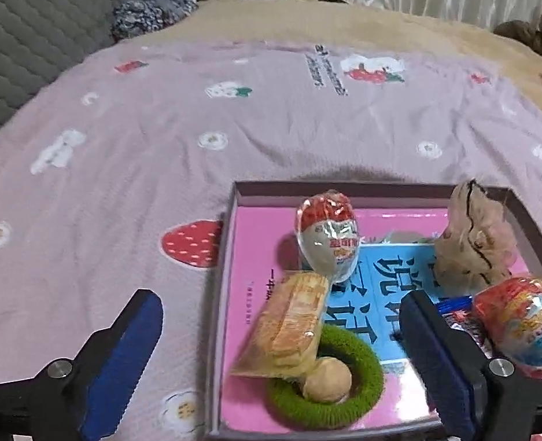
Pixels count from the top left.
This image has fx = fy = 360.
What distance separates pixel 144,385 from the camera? 220 mm
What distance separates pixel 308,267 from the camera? 281 mm
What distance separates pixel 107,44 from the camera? 890 mm
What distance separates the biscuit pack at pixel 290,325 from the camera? 214 mm
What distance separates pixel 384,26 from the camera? 994 mm
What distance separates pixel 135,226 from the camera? 326 mm
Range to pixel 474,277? 258 mm
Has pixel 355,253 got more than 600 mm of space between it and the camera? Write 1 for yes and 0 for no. 0
